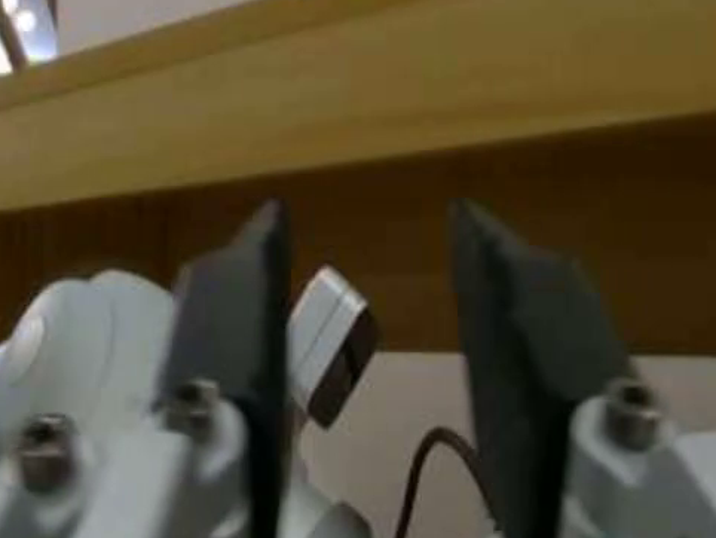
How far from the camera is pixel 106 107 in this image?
58.2cm

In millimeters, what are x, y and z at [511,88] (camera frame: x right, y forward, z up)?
(87, 418, 78)

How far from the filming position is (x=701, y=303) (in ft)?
2.232

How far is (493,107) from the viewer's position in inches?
16.68

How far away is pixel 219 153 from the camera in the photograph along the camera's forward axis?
522 mm

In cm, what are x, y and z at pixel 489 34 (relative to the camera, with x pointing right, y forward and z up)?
(7.6, 42.5, 10.2)

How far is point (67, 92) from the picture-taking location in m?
0.608

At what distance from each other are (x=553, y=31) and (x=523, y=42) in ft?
0.055

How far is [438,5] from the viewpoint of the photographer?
43.9 cm

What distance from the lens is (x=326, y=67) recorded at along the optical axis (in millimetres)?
477

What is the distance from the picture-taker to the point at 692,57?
37.3 cm

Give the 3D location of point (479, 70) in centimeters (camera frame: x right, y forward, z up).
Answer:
(7.0, 42.8, 8.7)

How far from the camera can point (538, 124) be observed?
40.2 centimetres

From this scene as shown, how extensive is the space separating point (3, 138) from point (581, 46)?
51.7 cm
